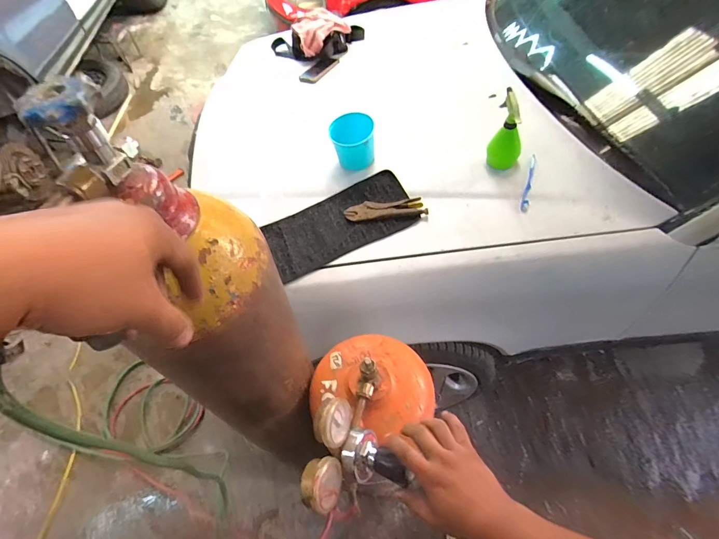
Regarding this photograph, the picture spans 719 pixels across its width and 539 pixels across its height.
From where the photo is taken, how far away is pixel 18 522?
4.257ft

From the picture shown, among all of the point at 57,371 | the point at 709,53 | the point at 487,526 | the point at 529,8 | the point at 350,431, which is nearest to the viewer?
the point at 487,526

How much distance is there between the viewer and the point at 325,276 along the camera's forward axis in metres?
0.94

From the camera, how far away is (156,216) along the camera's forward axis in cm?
24.9

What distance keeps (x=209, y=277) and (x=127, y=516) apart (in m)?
1.39

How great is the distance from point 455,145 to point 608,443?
1298mm

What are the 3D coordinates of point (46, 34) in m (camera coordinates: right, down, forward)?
(-1.700, -1.276, 2.031)

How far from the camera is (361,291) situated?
0.96m

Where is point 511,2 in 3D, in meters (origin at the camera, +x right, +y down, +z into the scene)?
(0.577, -1.017, 1.421)

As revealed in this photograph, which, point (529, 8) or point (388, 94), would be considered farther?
point (529, 8)

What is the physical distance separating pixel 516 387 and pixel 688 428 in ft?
2.37

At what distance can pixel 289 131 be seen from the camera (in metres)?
1.18

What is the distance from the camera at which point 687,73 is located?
41.32 inches

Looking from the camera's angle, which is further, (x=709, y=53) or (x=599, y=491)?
(x=599, y=491)

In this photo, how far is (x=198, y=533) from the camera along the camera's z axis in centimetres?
125.5

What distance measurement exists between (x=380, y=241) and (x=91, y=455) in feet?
4.54

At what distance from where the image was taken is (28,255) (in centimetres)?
18.1

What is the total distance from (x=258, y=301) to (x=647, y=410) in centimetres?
178.3

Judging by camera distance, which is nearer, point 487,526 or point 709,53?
point 487,526

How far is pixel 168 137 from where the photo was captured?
243.7 cm

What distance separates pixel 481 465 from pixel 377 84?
1.08 meters

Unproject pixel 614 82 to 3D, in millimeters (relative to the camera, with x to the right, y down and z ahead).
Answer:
(1033, -756, 1510)

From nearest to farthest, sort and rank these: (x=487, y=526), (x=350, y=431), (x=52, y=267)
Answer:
(x=52, y=267), (x=487, y=526), (x=350, y=431)
